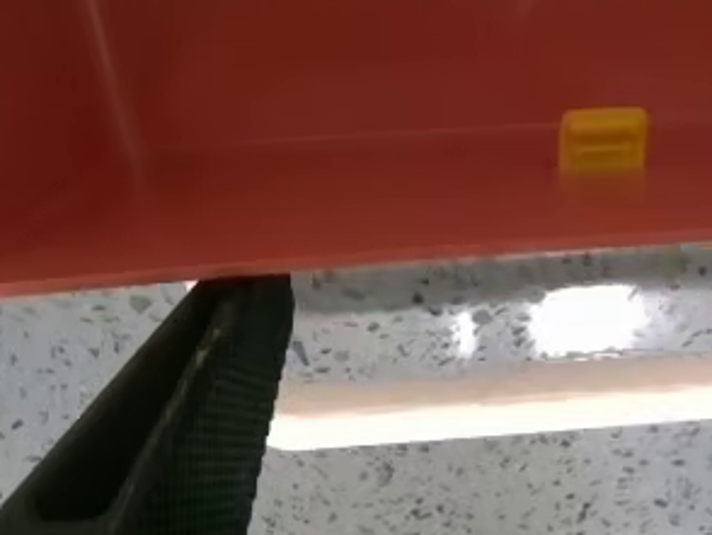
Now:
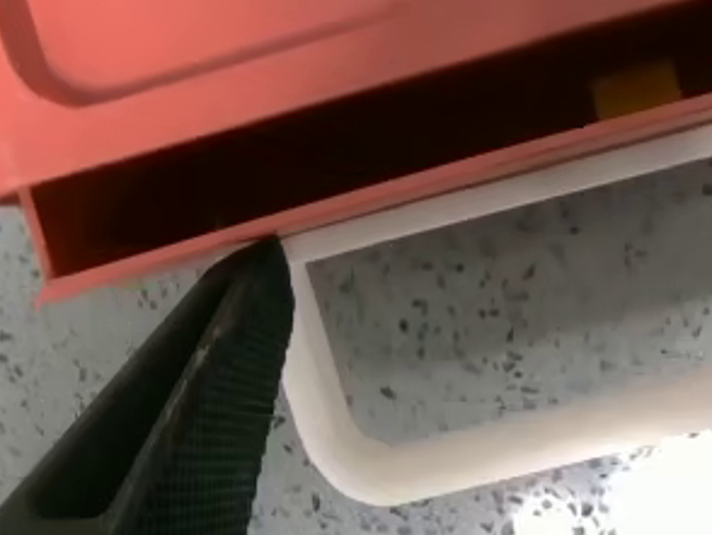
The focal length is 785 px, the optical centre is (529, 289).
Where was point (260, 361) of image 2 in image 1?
on the gripper
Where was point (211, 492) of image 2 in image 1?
on the gripper
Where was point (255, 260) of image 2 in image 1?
on the gripper
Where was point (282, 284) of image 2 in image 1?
on the gripper
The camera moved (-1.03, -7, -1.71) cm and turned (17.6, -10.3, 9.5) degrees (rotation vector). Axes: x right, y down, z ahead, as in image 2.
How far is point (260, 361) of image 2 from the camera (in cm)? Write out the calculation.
Match in image 1: it moves with the camera, so can't triangulate
Estimated depth: about 10.5 cm
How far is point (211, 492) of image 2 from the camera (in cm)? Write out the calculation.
Match in image 1: it moves with the camera, so can't triangulate
Estimated depth: about 8.8 cm
